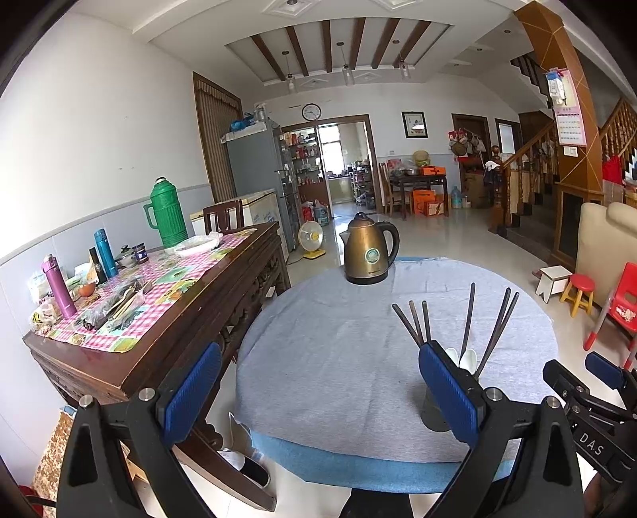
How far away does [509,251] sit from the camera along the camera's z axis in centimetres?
212.2

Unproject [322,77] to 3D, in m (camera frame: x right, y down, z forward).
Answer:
(0.074, -3.319, 3.168)

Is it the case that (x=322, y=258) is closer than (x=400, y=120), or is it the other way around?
(x=322, y=258)

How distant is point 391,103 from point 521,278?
3.930 meters

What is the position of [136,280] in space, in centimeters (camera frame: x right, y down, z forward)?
(-53.6, 2.2, 57.6)

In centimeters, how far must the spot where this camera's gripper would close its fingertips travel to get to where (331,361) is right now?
41.0

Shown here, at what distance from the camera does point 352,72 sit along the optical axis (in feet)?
10.024

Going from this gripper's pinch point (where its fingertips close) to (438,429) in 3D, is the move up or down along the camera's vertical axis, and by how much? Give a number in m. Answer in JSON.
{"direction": "down", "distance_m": 0.213}

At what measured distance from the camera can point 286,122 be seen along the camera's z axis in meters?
4.036

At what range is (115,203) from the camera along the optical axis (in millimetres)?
1076

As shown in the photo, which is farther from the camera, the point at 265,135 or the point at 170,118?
the point at 265,135

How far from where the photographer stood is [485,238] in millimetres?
2580

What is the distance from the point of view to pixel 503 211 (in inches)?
98.20

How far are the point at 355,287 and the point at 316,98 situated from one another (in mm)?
4500

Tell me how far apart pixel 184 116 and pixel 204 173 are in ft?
2.257

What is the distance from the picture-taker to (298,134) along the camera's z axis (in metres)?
4.198

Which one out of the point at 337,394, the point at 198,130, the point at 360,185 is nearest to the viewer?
the point at 337,394

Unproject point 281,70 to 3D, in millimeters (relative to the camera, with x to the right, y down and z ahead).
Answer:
(-553, -3056, 2711)

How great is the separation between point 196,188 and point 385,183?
11.317 ft

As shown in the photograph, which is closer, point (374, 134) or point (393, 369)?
point (393, 369)

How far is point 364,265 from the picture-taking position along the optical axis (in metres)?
0.784

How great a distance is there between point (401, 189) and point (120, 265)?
4127mm

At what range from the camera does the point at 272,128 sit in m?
2.658

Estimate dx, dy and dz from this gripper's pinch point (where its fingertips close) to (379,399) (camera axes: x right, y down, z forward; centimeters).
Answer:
(11.1, 19.3, 25.9)

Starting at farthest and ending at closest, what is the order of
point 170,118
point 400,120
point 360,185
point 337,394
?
point 360,185, point 400,120, point 170,118, point 337,394

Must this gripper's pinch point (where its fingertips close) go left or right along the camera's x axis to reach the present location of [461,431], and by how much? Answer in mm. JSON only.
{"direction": "right", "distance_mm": 52}

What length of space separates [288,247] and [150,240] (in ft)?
6.066
